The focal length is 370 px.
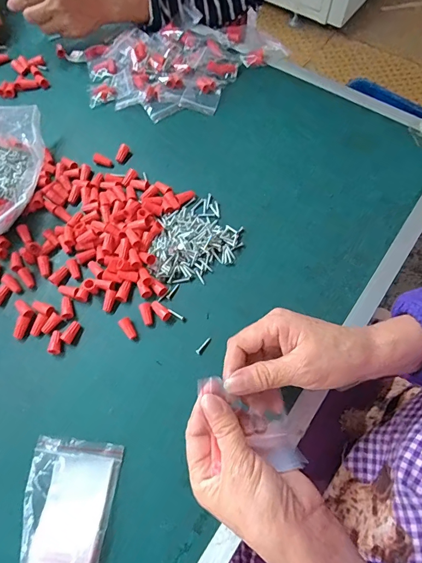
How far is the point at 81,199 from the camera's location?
17.43 inches

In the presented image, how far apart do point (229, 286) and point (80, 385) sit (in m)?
0.181

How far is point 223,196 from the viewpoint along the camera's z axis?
1.458 feet

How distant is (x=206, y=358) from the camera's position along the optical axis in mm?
365

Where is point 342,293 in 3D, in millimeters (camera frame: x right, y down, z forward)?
(139, 13, 390)

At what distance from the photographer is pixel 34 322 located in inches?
14.86

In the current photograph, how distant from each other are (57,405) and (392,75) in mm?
2138

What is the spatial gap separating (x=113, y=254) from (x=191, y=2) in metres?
0.428

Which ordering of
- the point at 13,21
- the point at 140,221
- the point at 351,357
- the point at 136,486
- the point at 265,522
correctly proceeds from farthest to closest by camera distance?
the point at 13,21 → the point at 140,221 → the point at 136,486 → the point at 351,357 → the point at 265,522

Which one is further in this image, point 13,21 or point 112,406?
point 13,21

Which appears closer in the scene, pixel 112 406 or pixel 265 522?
pixel 265 522

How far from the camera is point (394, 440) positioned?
0.325m

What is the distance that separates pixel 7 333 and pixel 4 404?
2.84 inches

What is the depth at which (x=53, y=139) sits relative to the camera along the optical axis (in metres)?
0.505

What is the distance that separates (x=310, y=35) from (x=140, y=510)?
84.58 inches

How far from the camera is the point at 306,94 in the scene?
0.513 meters

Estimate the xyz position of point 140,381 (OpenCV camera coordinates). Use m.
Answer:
(-0.068, 0.097, 0.358)

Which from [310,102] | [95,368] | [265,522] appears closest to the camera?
[265,522]

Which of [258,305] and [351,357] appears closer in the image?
[351,357]

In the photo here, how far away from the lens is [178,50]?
0.543m

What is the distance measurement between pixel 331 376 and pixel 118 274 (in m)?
0.237

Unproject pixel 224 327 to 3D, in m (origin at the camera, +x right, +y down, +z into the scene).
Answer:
(0.014, 0.047, 0.375)

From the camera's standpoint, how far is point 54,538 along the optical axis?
30.0cm
